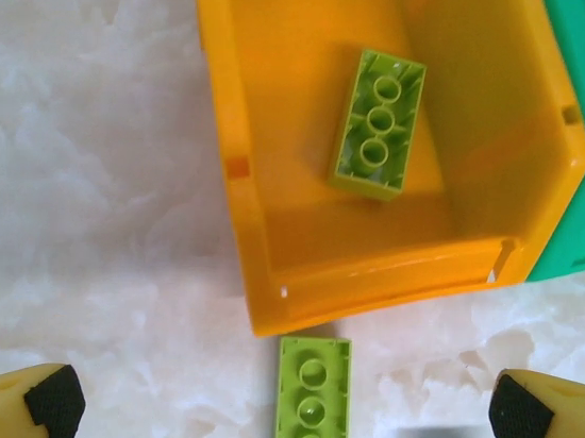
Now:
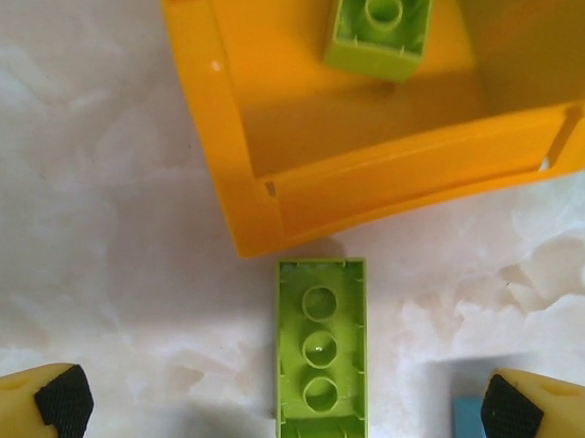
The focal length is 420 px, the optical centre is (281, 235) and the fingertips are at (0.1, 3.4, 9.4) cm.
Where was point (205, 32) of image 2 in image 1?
[252, 197]
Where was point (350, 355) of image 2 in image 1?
[335, 418]
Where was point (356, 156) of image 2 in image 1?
[347, 268]
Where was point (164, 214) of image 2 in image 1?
[193, 293]
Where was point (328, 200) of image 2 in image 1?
[325, 298]
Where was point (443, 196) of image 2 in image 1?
[412, 298]
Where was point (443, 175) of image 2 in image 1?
[412, 283]
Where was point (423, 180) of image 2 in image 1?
[397, 286]
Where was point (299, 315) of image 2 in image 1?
[296, 383]
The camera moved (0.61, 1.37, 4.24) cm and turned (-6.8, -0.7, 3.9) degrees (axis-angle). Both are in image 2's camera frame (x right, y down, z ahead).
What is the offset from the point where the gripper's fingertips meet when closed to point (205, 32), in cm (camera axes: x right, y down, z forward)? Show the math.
Same point in image 1: (252, 197)
Lens distortion: small
With the camera's turn undone = (252, 197) rotated by (6.8, 0.7, -3.9) degrees = (252, 148)
Shift in y = 148 - 32 = 116 px
Pixels from centre = 148 - 235 = -87 px
Depth = (focal length * move down - pixels from centre * move ahead) / shift = (420 * 1.37 - (-87) * 4.24) / 116 = (575.4 - (-368.88)) / 116 = 944.28 / 116 = 8.1 cm
Right of the camera = (x - centre x) * depth / focal length = (205 - 281) * 8.1 / 420 = -1.5 cm
Down from the camera = (y - centre y) * depth / focal length = (32 - 235) * 8.1 / 420 = -3.9 cm
Offset = (right, down, depth) - fingertips = (-1.5, -3.9, 8.1) - (0.1, 3.4, 9.4) = (-1.6, -7.3, -1.3) cm
Between the fingers? no
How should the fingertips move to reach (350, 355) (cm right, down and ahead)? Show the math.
Same point in image 1: (335, 418)
Lens distortion: small
With the camera's turn undone = (335, 418) rotated by (6.8, 0.7, -3.9) degrees = (348, 358)
Shift in y = 358 - 355 = 3 px, too small to triangulate
Estimated depth ≈ 14.9 cm
Right of the camera = (x - centre x) * depth / focal length = (350 - 281) * 14.9 / 420 = 2.4 cm
Down from the camera = (y - centre y) * depth / focal length = (355 - 235) * 14.9 / 420 = 4.3 cm
Offset = (right, down, depth) - fingertips = (2.4, 4.3, 14.9) - (0.1, 3.4, 9.4) = (2.3, 0.9, 5.5) cm
Between the fingers? no
